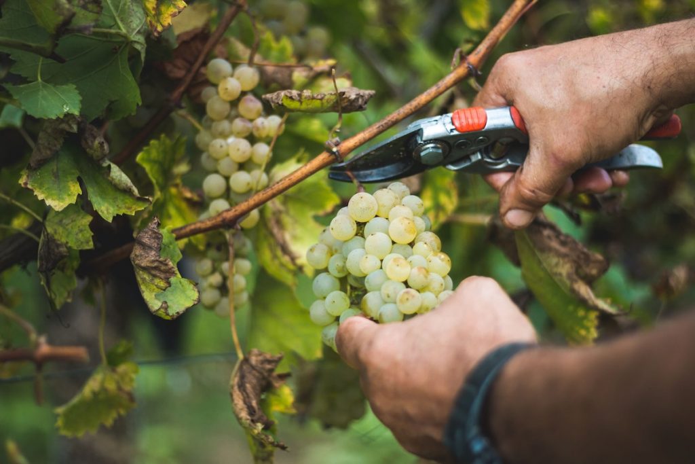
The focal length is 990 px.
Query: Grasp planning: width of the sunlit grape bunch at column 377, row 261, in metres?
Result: 0.083 m
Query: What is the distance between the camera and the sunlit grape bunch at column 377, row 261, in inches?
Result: 20.6 in
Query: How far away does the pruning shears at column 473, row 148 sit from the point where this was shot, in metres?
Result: 0.587 m
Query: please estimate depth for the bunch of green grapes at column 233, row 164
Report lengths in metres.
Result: 0.620 m
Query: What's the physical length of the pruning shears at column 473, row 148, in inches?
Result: 8.1 in
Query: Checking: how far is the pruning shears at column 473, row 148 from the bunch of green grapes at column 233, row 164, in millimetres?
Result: 150 mm
